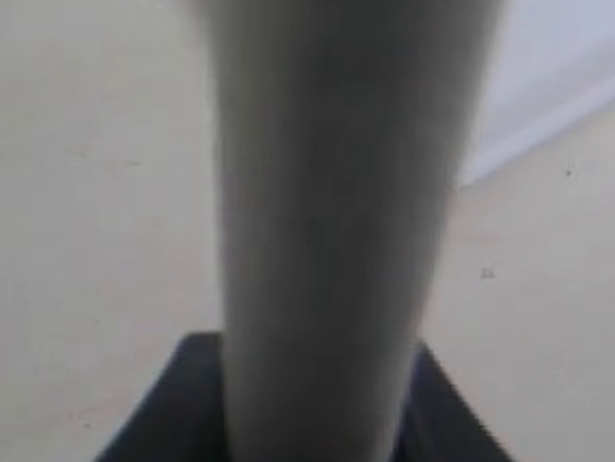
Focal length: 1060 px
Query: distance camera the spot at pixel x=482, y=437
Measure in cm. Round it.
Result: It's about 10 centimetres away.
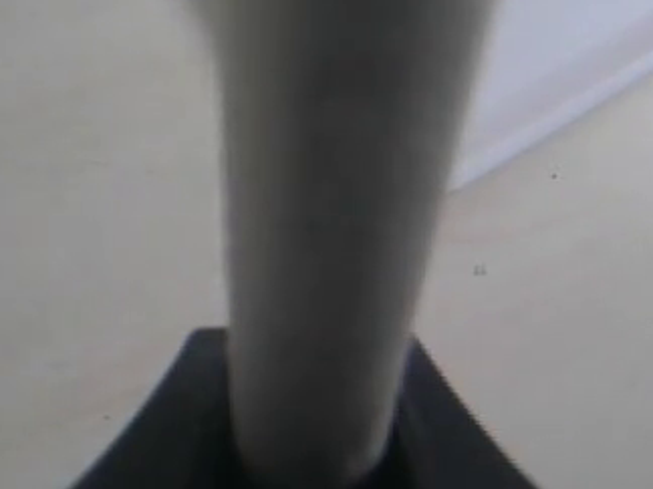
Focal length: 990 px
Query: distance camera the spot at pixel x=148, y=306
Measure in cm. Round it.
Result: It's about 29 centimetres away.
